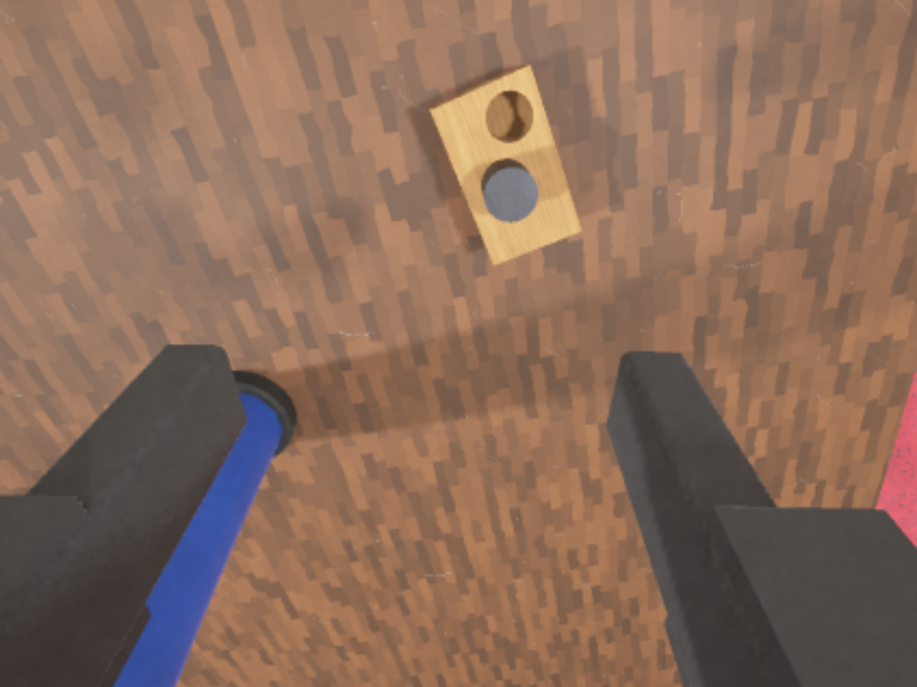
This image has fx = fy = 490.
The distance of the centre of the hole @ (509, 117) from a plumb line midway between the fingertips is 5.8 centimetres.
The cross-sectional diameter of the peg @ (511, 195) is 3.1 centimetres.
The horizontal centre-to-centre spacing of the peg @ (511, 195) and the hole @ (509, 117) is 3.9 centimetres.
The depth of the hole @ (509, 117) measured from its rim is 2.7 centimetres.
